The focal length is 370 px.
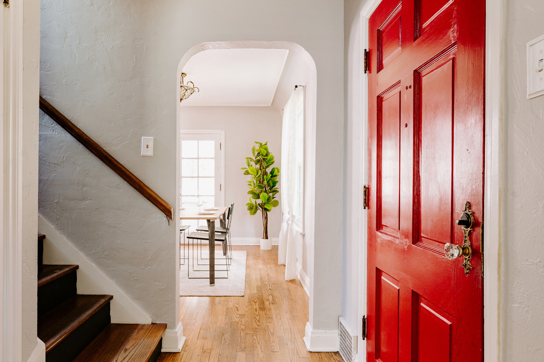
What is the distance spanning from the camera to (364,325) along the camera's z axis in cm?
204

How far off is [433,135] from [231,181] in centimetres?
558

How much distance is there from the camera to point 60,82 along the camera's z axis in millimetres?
2342

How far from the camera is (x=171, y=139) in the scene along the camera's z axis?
2363 millimetres

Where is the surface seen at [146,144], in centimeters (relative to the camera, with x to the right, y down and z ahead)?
(-82, -24, 234)

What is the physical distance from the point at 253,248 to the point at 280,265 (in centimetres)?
138

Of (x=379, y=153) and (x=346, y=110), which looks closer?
(x=379, y=153)

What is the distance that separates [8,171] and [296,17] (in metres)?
1.91

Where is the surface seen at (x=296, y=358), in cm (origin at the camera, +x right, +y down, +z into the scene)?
(15, 112, 233)

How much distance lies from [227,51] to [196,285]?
8.43 feet

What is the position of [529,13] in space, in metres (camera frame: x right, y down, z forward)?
(0.59, -0.38, 0.90)

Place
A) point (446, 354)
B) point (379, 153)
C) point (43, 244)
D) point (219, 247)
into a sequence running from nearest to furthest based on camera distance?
point (446, 354)
point (379, 153)
point (43, 244)
point (219, 247)

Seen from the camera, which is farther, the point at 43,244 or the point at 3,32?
the point at 43,244

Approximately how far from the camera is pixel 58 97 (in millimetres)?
2344

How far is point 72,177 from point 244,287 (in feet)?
7.28

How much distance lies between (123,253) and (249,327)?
114 centimetres

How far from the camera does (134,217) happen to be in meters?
2.35

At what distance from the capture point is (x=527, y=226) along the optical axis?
90 centimetres

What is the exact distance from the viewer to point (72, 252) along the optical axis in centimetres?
232

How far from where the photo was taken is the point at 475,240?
3.59 feet

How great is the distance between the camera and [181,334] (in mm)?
2463

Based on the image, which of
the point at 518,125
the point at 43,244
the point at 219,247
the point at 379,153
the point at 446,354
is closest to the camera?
the point at 518,125

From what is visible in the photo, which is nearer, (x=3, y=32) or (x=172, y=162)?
(x=3, y=32)
